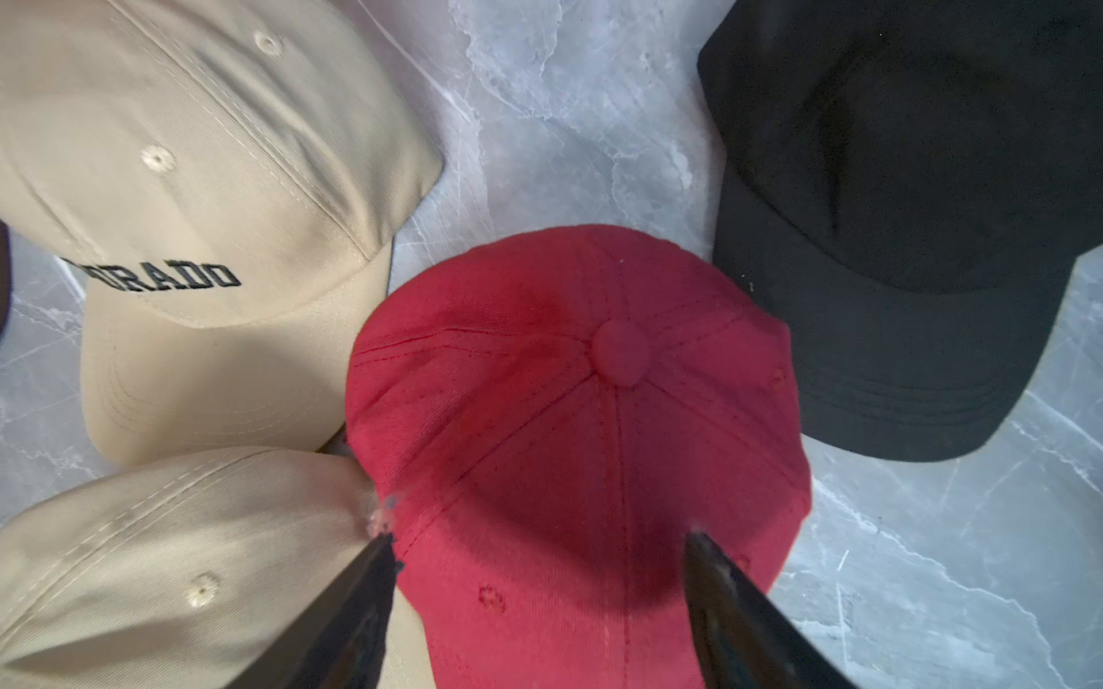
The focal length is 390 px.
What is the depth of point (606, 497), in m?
0.098
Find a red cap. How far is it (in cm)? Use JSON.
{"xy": [572, 391], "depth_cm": 10.1}
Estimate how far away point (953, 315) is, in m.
0.186
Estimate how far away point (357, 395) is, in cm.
14.7
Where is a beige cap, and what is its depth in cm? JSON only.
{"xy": [220, 161], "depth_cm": 15.2}
